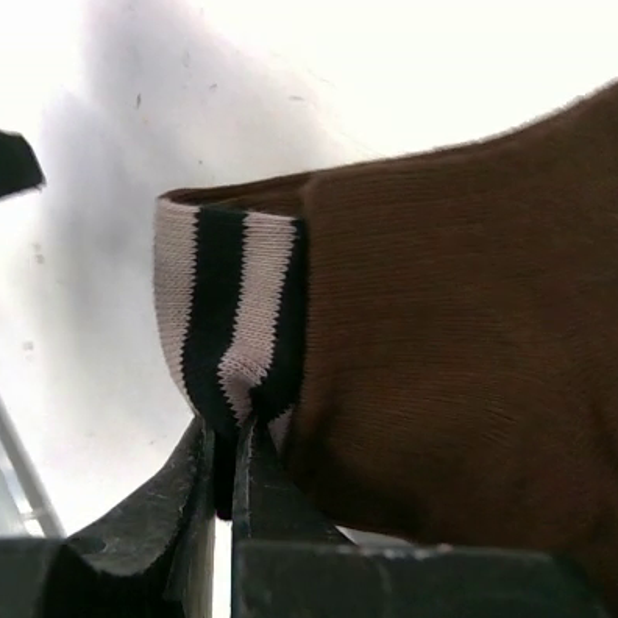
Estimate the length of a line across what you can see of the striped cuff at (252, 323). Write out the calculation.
Real span ≈ 3.3 cm
Edge pixels: (159, 323), (305, 323)
Apparent span = 305 - 159 = 146 px
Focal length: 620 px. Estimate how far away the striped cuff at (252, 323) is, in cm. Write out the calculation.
Distance from the camera = focal length × real span / apparent span = 620 × 3.3 / 146 = 14.0 cm
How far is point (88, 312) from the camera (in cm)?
22.2
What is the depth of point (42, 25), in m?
0.220
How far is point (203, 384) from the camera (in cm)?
13.7
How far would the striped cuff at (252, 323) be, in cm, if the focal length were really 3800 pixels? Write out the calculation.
Distance from the camera = focal length × real span / apparent span = 3800 × 3.3 / 146 = 85.9 cm
